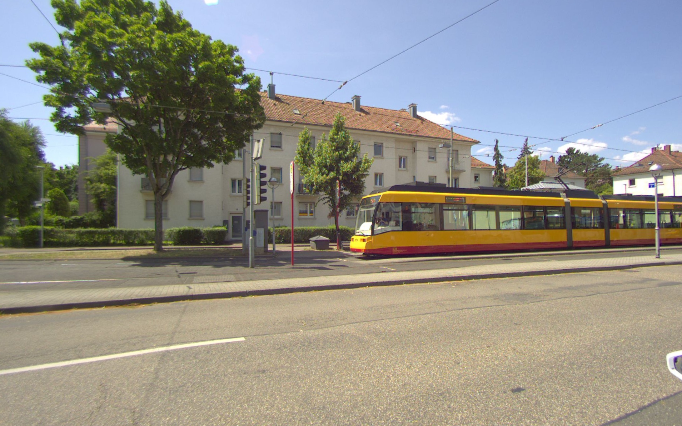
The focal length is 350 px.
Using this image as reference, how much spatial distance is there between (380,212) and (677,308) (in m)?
12.4

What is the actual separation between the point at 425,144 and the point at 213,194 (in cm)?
2167

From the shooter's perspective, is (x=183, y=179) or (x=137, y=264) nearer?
(x=137, y=264)

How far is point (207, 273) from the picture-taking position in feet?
34.8

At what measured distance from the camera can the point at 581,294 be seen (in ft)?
22.9

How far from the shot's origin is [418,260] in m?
13.6

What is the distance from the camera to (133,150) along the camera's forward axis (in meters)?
16.9

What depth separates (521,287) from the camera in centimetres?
761

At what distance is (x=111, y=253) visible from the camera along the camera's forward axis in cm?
1529

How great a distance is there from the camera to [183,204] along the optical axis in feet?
90.9

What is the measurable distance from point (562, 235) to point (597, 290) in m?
14.6

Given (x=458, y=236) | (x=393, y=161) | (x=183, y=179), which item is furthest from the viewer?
(x=393, y=161)

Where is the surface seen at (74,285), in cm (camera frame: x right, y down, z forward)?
(-638, 167, 845)

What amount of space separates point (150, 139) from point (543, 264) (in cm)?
1629

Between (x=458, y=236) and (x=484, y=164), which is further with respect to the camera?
(x=484, y=164)

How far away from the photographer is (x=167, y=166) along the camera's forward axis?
1678 cm

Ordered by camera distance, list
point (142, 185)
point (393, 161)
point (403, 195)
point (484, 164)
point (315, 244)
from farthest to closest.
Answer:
point (484, 164) → point (393, 161) → point (142, 185) → point (315, 244) → point (403, 195)

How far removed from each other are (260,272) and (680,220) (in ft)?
99.2

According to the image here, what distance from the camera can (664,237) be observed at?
24.1 meters

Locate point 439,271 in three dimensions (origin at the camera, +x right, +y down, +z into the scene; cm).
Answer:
(261, 150, 928)

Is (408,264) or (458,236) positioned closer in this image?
(408,264)

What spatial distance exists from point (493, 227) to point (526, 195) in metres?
3.06

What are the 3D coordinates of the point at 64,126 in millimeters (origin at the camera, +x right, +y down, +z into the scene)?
(-11868, -3587, 15238)
